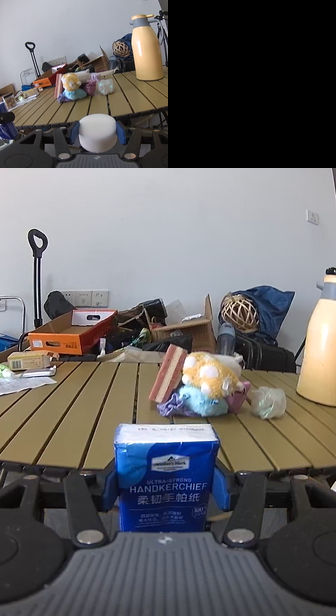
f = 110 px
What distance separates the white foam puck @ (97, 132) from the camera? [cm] 11.4 cm
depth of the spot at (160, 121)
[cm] 59.3 cm
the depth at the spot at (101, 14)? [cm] 119.2 cm
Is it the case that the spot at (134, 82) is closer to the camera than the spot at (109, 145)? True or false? false
